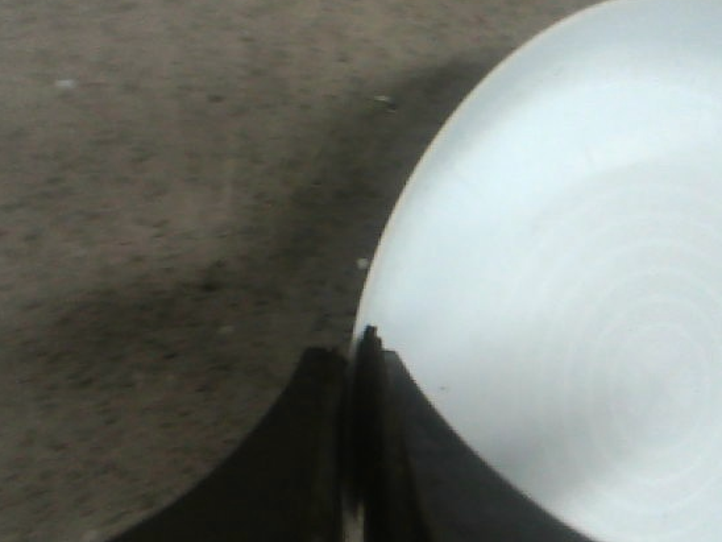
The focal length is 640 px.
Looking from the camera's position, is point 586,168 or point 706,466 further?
point 706,466

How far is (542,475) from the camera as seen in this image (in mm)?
171

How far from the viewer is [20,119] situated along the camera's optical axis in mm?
211

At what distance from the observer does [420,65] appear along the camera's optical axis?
0.806 feet

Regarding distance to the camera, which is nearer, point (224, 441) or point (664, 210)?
point (664, 210)

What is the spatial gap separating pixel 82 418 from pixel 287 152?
0.360 feet

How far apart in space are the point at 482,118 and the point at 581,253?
0.148 feet

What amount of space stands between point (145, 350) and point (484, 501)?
6.25 inches

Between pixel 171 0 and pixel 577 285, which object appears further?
pixel 171 0

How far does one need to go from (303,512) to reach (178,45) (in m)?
0.20

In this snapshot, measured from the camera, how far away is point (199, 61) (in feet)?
0.74

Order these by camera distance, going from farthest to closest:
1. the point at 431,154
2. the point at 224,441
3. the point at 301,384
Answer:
the point at 224,441, the point at 431,154, the point at 301,384

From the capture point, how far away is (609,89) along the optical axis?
0.16 metres

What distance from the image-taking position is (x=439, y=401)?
15.8 centimetres

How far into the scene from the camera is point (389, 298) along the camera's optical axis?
0.490ft

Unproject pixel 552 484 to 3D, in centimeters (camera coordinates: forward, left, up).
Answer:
(17.2, -5.0, -5.6)

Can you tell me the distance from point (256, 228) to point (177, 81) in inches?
2.32

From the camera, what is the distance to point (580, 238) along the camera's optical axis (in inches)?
6.57

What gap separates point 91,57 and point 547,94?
0.15 m

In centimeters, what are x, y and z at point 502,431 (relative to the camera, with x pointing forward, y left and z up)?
(16.5, -3.6, -4.0)

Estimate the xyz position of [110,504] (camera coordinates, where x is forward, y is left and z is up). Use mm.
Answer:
(200, 76, -71)

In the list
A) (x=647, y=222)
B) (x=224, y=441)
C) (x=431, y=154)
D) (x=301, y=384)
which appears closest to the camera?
(x=301, y=384)

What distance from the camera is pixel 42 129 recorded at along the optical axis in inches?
8.34
